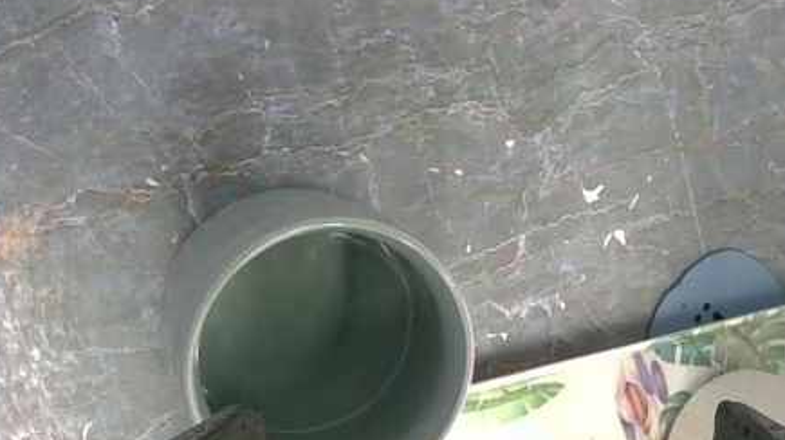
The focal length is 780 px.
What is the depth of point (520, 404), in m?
0.36
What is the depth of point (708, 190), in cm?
37.9
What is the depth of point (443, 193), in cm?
32.8
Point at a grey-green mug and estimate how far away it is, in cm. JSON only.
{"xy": [314, 309], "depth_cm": 31.6}
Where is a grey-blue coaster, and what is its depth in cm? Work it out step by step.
Pixel: (728, 285)
Edges: (703, 258), (719, 319)
Span in pixels = sqrt((719 - 703)^2 + (319 - 258)^2) = 63 px
True span ≈ 3.3 cm
Distance from the camera = focal length * true span / span in pixels = 780 * 3.3 / 63 = 40.9 cm
